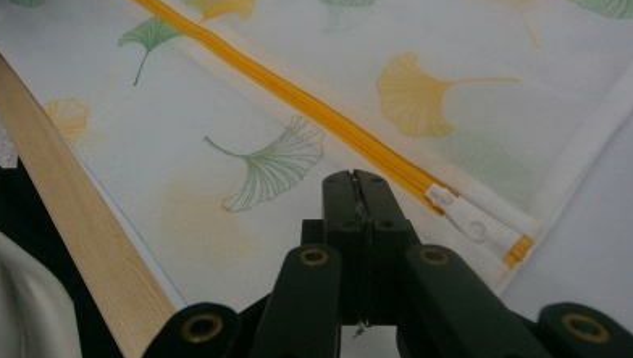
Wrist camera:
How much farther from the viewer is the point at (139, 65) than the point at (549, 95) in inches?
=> 2.5 inches
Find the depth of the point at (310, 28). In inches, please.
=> 7.8 inches
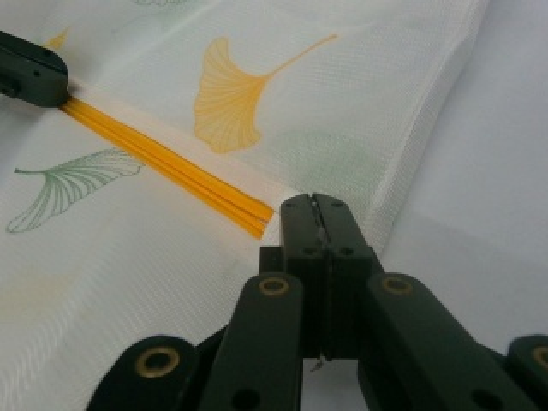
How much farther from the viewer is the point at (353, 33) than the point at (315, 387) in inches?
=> 1.9 inches
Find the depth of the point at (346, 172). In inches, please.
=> 4.5 inches
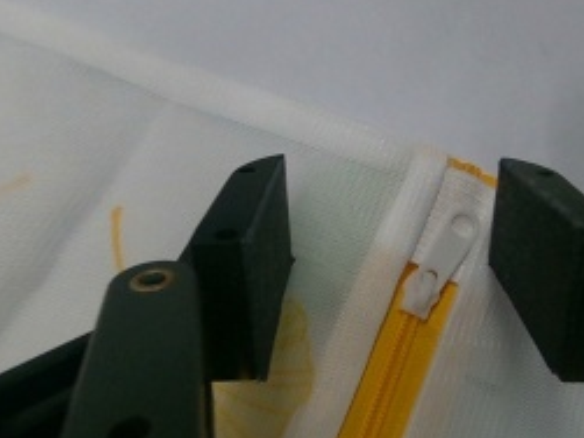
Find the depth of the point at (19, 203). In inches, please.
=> 4.7 inches
